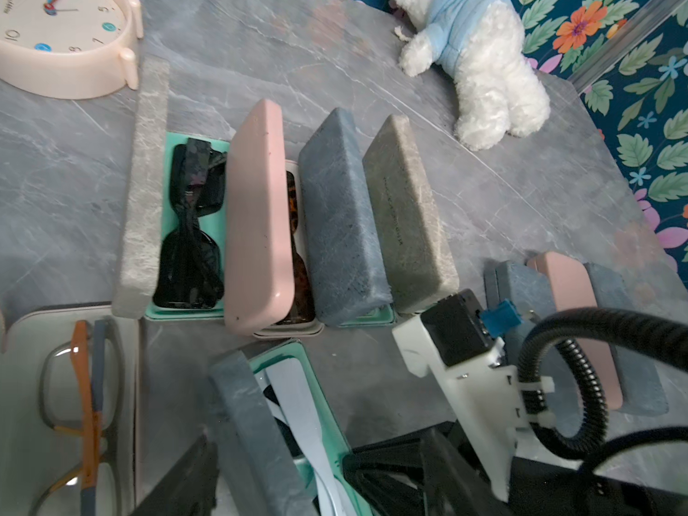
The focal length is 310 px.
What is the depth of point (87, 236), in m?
0.231
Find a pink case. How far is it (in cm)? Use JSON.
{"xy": [259, 278], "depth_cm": 19.1}
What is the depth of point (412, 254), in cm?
25.3
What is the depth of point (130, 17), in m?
0.279
